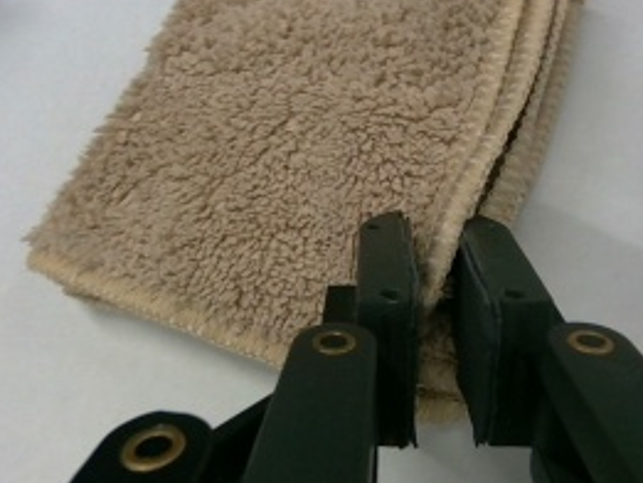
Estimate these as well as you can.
closer one? the spot at pixel (567, 284) / the spot at pixel (107, 57)
Reply in plain English.

For the spot at pixel (567, 284) versus the spot at pixel (107, 57), closer to the camera is the spot at pixel (567, 284).

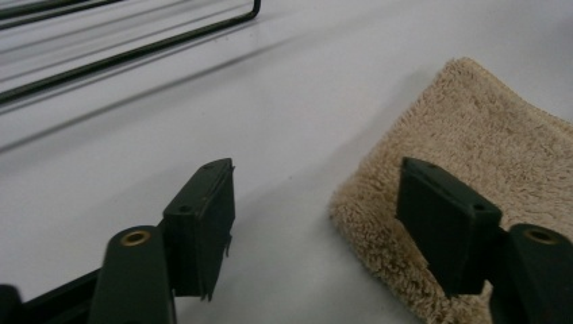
closer one? the spot at pixel (408, 227) / the spot at pixel (210, 110)
Reply in plain English.

For the spot at pixel (408, 227) versus the spot at pixel (210, 110), closer to the camera is the spot at pixel (408, 227).

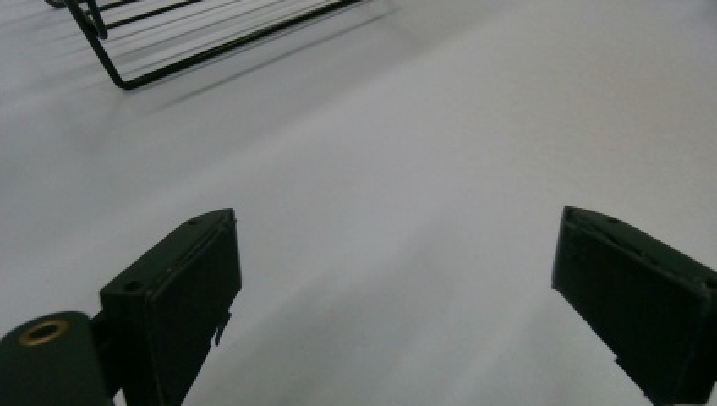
closer one? the spot at pixel (122, 34) / the spot at pixel (318, 193)
Reply in plain English.

For the spot at pixel (122, 34) versus the spot at pixel (318, 193), closer to the camera is the spot at pixel (318, 193).

